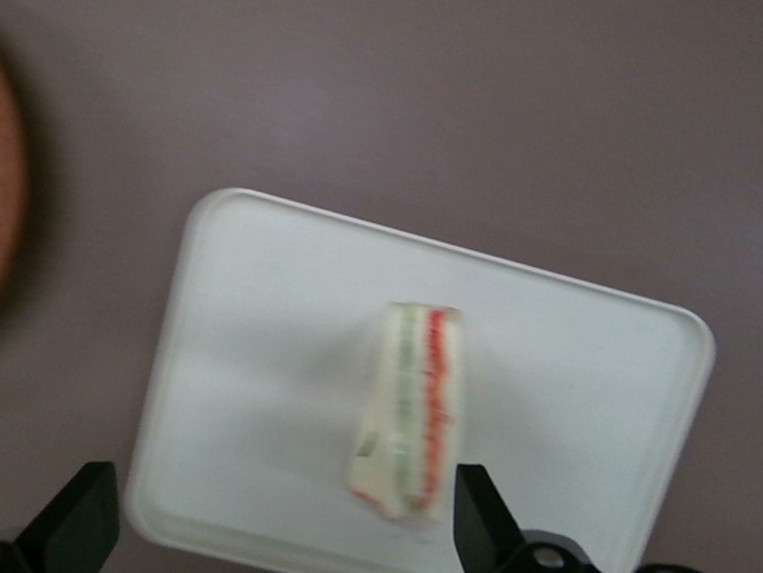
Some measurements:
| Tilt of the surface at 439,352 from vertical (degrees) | 78 |
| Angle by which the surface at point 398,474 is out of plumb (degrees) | 68 |
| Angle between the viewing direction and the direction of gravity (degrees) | 9 |
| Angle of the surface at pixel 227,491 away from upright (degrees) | 89 |
